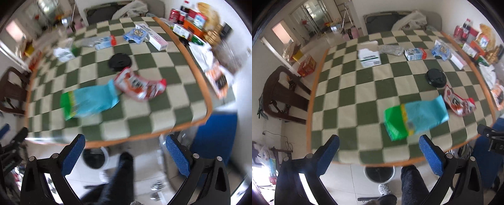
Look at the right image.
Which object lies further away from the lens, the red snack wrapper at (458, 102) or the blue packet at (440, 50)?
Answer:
the blue packet
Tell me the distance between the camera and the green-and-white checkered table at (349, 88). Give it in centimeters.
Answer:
33.3 centimeters
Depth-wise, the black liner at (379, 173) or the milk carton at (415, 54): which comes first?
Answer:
the milk carton
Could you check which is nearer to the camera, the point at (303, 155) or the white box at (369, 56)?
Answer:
the white box at (369, 56)
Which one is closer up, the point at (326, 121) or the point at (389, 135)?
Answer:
the point at (389, 135)
